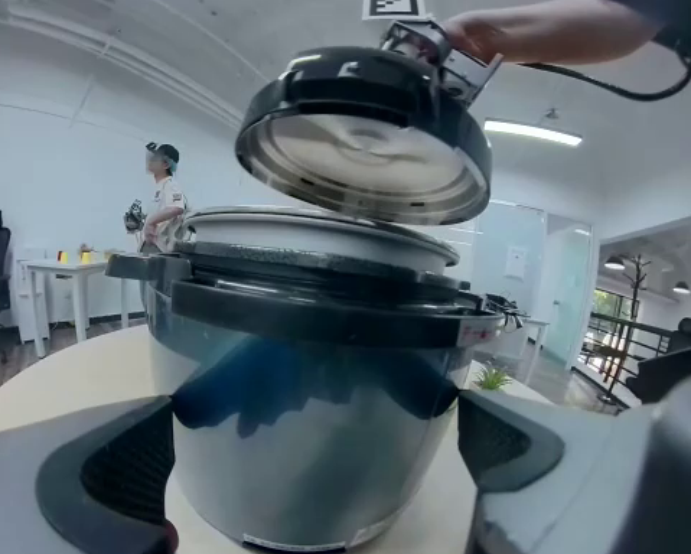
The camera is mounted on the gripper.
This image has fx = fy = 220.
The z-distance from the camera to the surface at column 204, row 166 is 2662 millimetres.
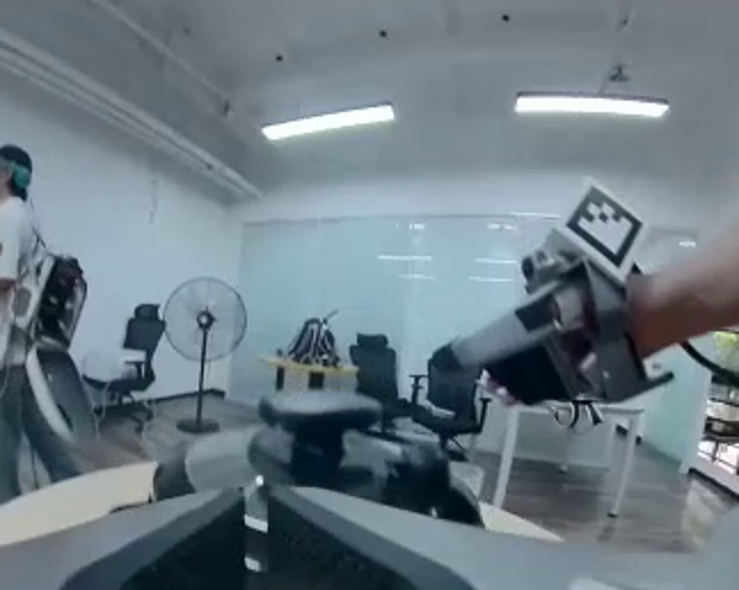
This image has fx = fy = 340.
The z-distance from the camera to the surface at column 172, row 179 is 3553 millimetres.
